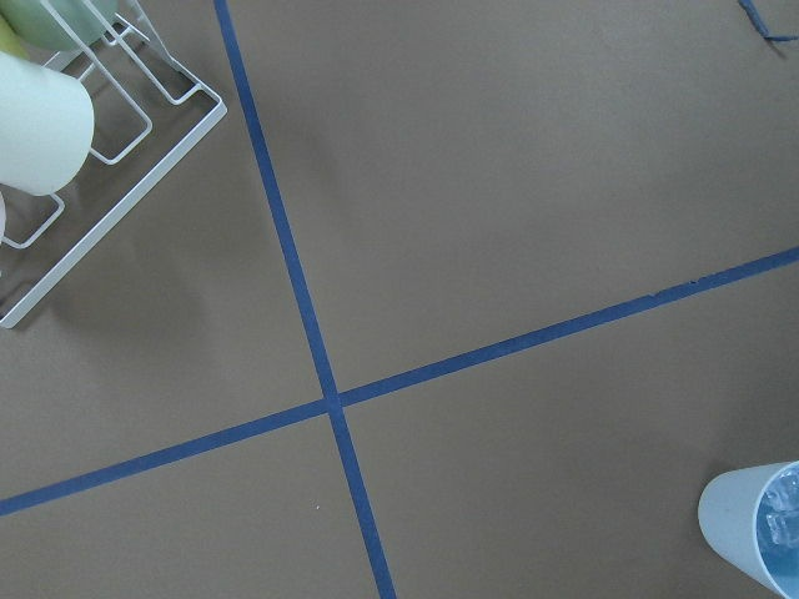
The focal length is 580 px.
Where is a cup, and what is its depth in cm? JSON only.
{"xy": [45, 105], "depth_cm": 32.1}
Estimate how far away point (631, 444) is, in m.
0.385
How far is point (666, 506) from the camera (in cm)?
37.6
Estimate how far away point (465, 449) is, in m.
0.388
